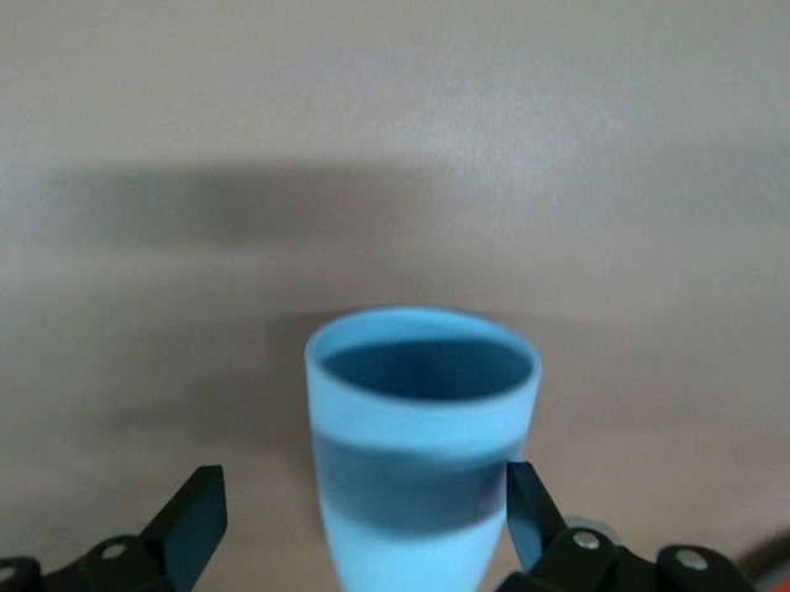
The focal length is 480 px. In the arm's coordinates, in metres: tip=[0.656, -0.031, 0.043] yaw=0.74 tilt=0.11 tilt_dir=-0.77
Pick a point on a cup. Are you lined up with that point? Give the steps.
Cup: pixel (415, 463)
Where the gripper would land: (366, 471)
Error right in the image ≈ 0.016 m
Error up in the image ≈ 0.016 m
Image right, in the arm's axes = (cos(yaw), sin(yaw)) = (cos(0.74), sin(0.74)) = (0.738, 0.674)
Image up, in the arm's axes = (-sin(yaw), cos(yaw)) = (-0.674, 0.738)
Move = error right × image right + error up × image up = 0.016 × (0.738, 0.674) + 0.016 × (-0.674, 0.738) = (0.001, 0.023) m
Goal = tip + move = (0.656, -0.031) + (0.001, 0.023) = (0.657, -0.008) m
Length of the move = √(0.001² + 0.023²) = 0.023 m
Lined up (within 0.02 m)? 0.023 ≥ 0.02, so no
